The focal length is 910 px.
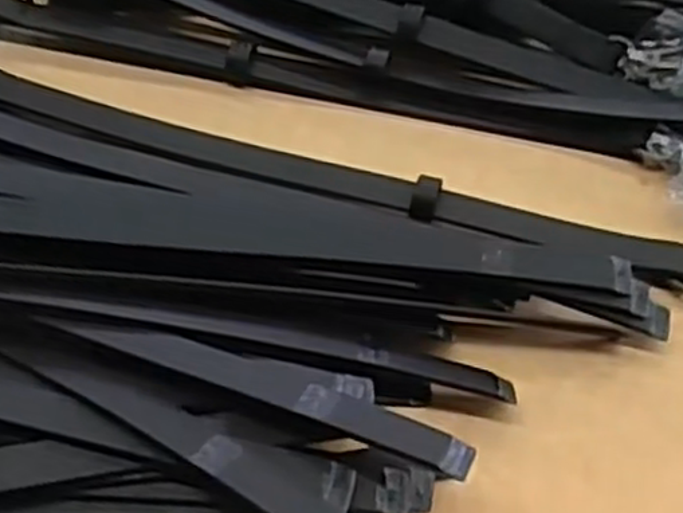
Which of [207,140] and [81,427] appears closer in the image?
[81,427]

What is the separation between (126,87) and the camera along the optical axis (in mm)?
428

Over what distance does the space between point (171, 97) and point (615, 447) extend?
0.248 m

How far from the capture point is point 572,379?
343mm

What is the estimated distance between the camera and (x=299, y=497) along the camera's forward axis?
283 millimetres

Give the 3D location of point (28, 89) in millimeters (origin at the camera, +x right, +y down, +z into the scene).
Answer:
(-139, -75, 413)

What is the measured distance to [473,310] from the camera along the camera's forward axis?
1.165 ft

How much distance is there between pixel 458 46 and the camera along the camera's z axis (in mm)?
430

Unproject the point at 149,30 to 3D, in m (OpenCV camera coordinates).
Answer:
(-0.093, -0.109, 0.446)

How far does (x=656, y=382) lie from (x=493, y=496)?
79 mm

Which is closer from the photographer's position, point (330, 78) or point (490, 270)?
point (490, 270)

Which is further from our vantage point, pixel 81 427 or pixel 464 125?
pixel 464 125

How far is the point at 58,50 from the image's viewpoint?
451 millimetres

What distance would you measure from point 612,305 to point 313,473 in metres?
0.133

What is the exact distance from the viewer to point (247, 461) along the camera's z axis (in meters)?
0.290

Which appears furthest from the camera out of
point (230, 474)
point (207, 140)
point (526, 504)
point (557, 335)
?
point (207, 140)

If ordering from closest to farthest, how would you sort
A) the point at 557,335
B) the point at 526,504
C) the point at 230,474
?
the point at 230,474
the point at 526,504
the point at 557,335

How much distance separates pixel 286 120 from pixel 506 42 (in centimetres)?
11.1

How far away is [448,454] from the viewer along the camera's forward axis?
11.19 inches

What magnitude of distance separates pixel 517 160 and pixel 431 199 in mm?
56

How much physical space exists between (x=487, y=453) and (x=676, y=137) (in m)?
0.167

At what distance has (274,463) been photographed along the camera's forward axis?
0.955ft

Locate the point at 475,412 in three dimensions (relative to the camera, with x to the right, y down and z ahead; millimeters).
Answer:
(50, 58, 335)
